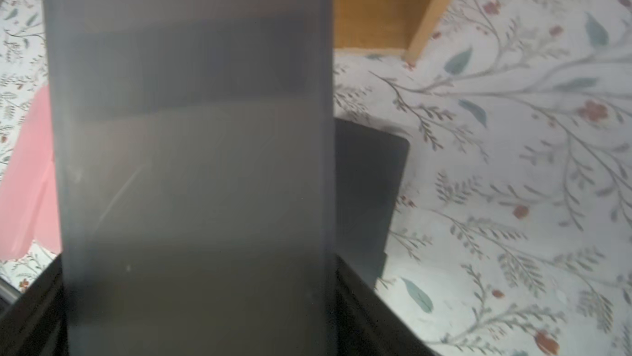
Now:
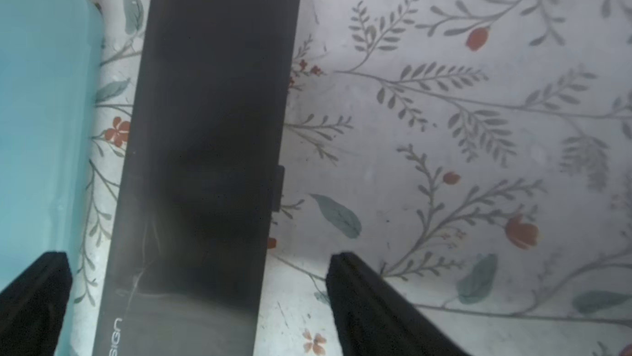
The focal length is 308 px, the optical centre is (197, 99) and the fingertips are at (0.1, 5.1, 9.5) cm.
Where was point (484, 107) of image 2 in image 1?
[523, 255]
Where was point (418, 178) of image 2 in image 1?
[474, 287]
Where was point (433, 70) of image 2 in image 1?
[489, 223]
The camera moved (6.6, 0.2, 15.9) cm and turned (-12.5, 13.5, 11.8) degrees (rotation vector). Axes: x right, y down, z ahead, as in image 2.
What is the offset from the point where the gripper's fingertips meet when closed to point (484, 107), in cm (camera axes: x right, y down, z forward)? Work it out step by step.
Match in image 1: (523, 255)
Lens distortion: small
With the camera's turn undone = (523, 255) rotated by (12.5, -13.5, -11.8) degrees = (399, 112)
Shift in x = 399 - 484 = -85 px
Pixels from centre = 399 - 197 = 202 px
Depth = (focal length * move right - pixels from centre * move ahead) / shift = (308 * 6.6 - 202 * 15.9) / (-85) = (2032.8 - 3211.8) / (-85) = -1179 / (-85) = 13.9 cm
Right of the camera = (x - centre x) * depth / focal length = (484 - 197) * 13.9 / 308 = 13.0 cm
Down from the camera = (y - centre y) * depth / focal length = (107 - 99) * 13.9 / 308 = 0.4 cm
From the fingertips = (right, down, depth) - fingertips = (13.0, 0.4, 13.9) - (0.1, 5.1, 9.5) = (12.9, -4.7, 4.4) cm
Would closing now pinch that exact spot? no
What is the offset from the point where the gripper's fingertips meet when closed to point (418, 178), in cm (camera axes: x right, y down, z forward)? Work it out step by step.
Match in image 1: (474, 287)
Lens distortion: small
With the camera's turn undone = (474, 287) rotated by (12.5, -13.5, -11.8) degrees = (368, 145)
Shift in x = 368 - 418 = -50 px
Pixels from centre = 368 - 197 = 171 px
Depth = (focal length * move right - pixels from centre * move ahead) / shift = (308 * 6.6 - 171 * 15.9) / (-50) = (2032.8 - 2718.9) / (-50) = -686.1 / (-50) = 13.7 cm
Right of the camera: about 9.8 cm
Down from the camera: about 3.3 cm
From the fingertips = (right, down, depth) - fingertips = (9.8, 3.3, 13.7) - (0.1, 5.1, 9.5) = (9.7, -1.8, 4.2) cm
Would closing now pinch that exact spot? no
